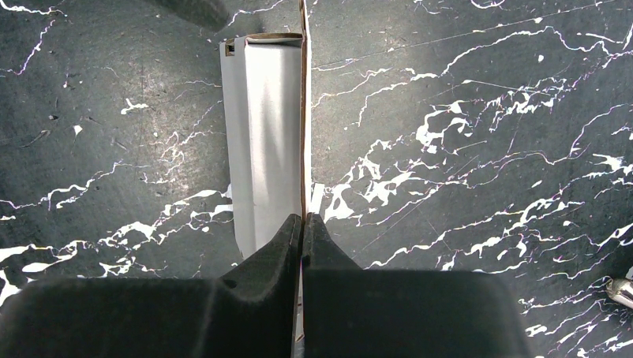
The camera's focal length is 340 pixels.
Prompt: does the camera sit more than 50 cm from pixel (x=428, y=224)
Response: no

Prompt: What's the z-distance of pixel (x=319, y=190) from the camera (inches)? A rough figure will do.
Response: roughly 10 in

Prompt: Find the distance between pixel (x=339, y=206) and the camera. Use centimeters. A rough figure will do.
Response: roughly 25 cm

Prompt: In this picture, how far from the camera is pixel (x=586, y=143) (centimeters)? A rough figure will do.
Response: roughly 28 cm

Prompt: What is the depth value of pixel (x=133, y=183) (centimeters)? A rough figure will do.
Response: roughly 22 cm

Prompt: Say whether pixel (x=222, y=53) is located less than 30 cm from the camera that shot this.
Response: yes

